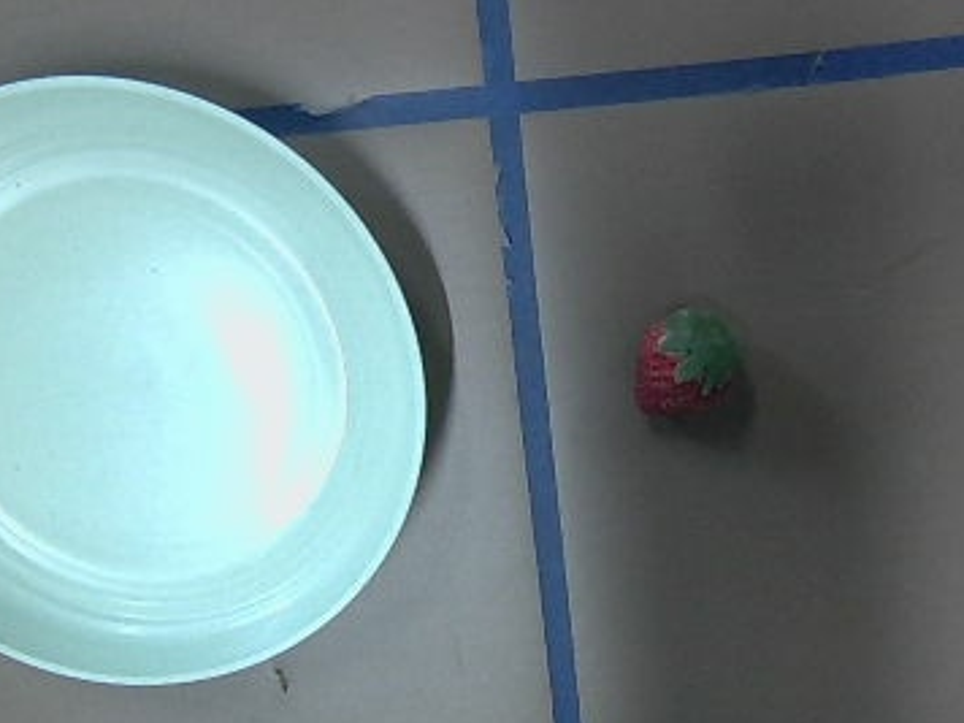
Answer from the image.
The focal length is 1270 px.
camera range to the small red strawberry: 0.39 meters
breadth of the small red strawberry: 0.03 meters
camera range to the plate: 0.42 meters
